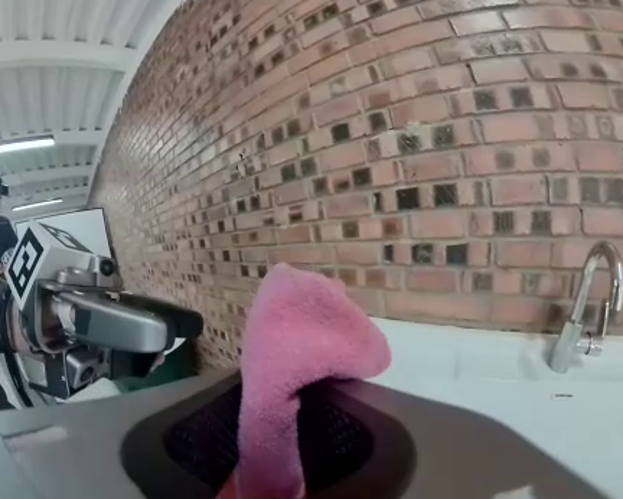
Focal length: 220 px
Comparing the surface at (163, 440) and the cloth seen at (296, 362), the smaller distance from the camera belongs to the surface at (163, 440).
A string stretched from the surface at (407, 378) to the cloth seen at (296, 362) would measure 0.435 m.
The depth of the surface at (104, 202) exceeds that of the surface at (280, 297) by 2.151 m.
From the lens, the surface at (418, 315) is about 0.500 m away.
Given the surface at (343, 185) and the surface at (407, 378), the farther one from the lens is the surface at (343, 185).
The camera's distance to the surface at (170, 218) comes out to 1.077 m.
